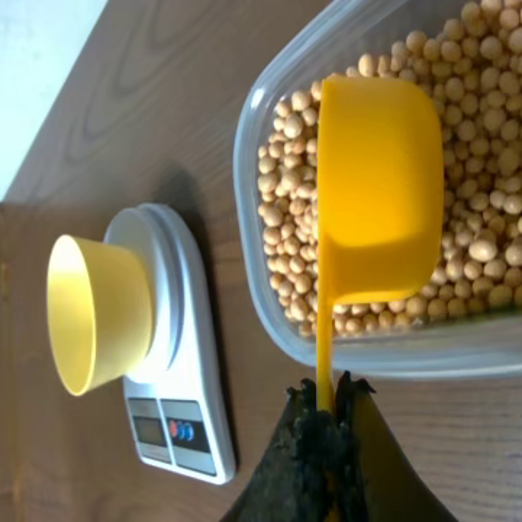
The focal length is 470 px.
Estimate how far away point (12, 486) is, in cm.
93.6
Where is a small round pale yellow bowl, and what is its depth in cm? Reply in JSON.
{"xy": [99, 305], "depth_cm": 30.8}
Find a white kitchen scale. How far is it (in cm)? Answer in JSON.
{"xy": [177, 415], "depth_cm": 36.1}
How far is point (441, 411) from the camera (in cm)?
21.2
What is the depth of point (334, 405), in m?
0.089
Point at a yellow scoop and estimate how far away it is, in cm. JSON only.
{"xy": [380, 138], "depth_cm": 10.7}
